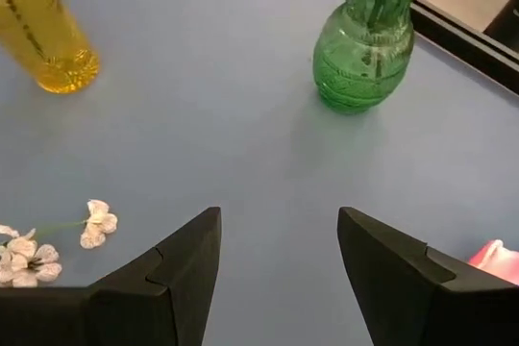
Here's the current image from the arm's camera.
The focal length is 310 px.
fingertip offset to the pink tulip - 14.8cm to the right; 7.0cm down; 7.2cm forward
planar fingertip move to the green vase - 6.4cm to the right; 6.3cm up
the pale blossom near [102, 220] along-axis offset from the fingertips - 11.1cm
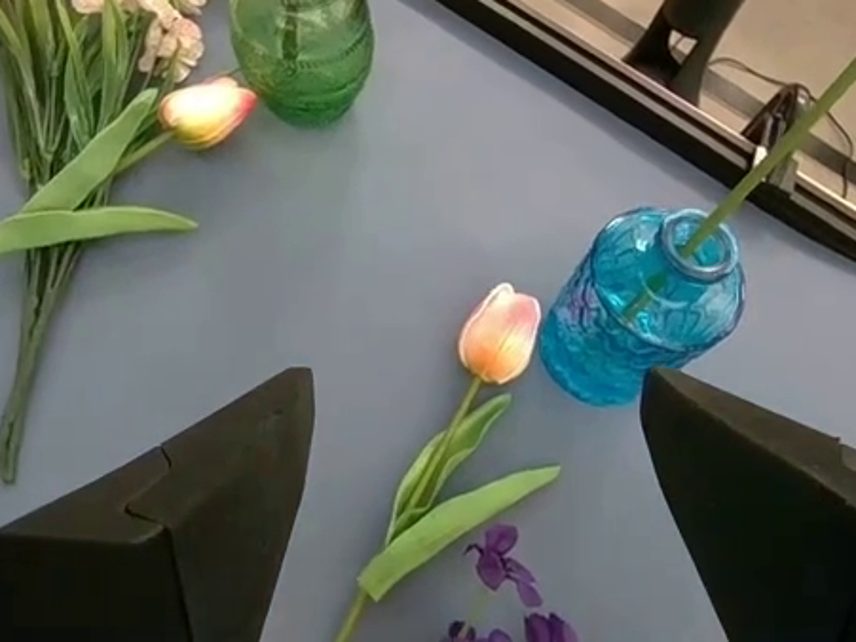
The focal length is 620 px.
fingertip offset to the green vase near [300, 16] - 7.3cm to the left; 7.7cm up; 21.7cm forward
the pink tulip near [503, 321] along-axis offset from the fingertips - 16.6cm
